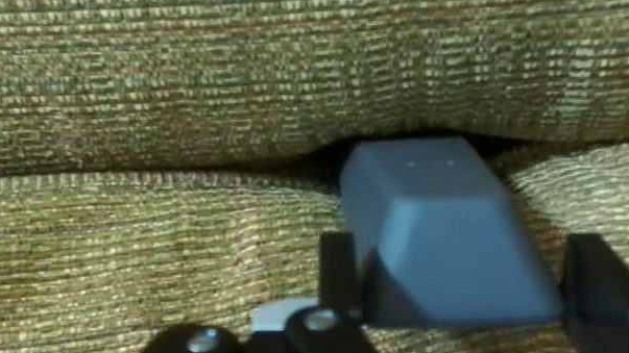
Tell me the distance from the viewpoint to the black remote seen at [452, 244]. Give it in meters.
0.162 m
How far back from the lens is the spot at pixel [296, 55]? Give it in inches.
8.3 in
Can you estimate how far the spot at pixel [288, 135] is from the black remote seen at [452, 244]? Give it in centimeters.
8.5 cm
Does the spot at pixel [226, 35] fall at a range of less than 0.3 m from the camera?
yes
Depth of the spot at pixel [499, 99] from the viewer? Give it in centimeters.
22.8 cm
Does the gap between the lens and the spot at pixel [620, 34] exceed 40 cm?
no
